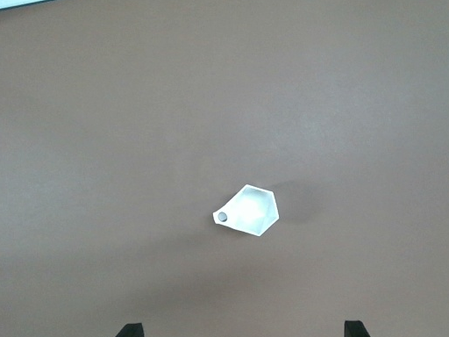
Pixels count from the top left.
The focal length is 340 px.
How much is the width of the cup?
0.100 metres.
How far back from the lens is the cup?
0.635 metres.
